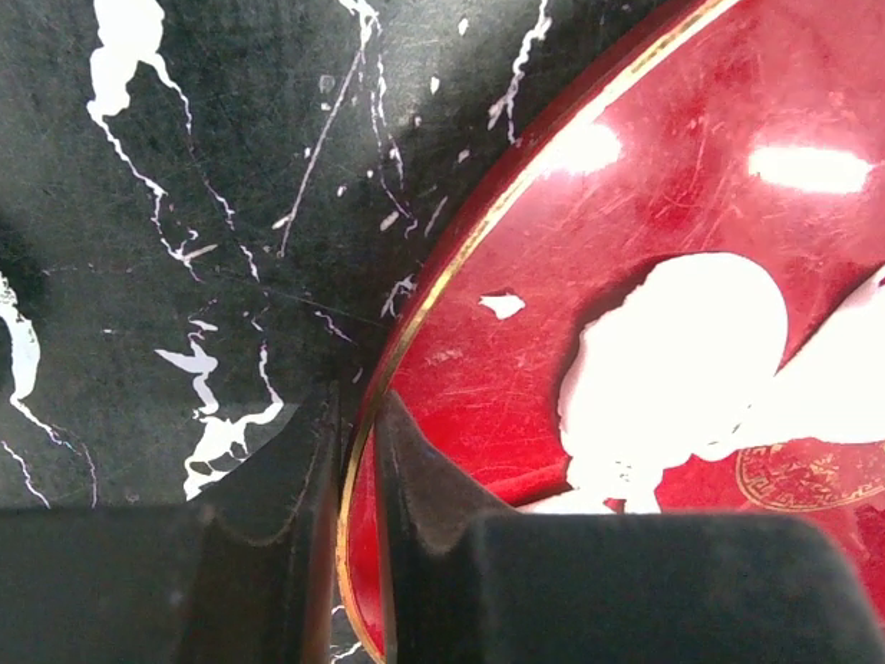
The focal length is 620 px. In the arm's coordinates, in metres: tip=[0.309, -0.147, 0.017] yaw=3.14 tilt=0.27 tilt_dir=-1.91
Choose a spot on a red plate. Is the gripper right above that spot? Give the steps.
Red plate: pixel (812, 62)
Where the gripper would land: (354, 394)
Error right in the picture ≈ 0.086 m
Error up in the picture ≈ 0.075 m
Picture right, in the arm's axes = (cos(yaw), sin(yaw)) = (cos(3.14), sin(3.14)) = (-1.000, 0.002)
Picture up, in the arm's axes = (-sin(yaw), cos(yaw)) = (-0.002, -1.000)
Move = error right × picture right + error up × picture up = 0.086 × (-1.000, 0.002) + 0.075 × (-0.002, -1.000) = (-0.086, -0.075) m
New position = tip + move = (0.309, -0.147) + (-0.086, -0.075) = (0.223, -0.222) m
Distance to move = √((-0.086)² + (-0.075)²) = 0.114 m
Lined up (within 0.02 m)? 0.114 ≥ 0.02, so no
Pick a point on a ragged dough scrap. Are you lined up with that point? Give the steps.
Ragged dough scrap: pixel (677, 359)
Where the gripper would land: (354, 394)
Error right in the picture ≈ 0.079 m
Error up in the picture ≈ 0.006 m
Picture right, in the arm's axes = (cos(yaw), sin(yaw)) = (cos(3.14), sin(3.14)) = (-1.000, 0.002)
Picture up, in the arm's axes = (-sin(yaw), cos(yaw)) = (-0.002, -1.000)
Move = error right × picture right + error up × picture up = 0.079 × (-1.000, 0.002) + 0.006 × (-0.002, -1.000) = (-0.079, -0.006) m
New position = tip + move = (0.309, -0.147) + (-0.079, -0.006) = (0.230, -0.153) m
Distance to move = √((-0.079)² + (-0.006)²) = 0.079 m
Lined up (within 0.02 m)? 0.079 ≥ 0.02, so no
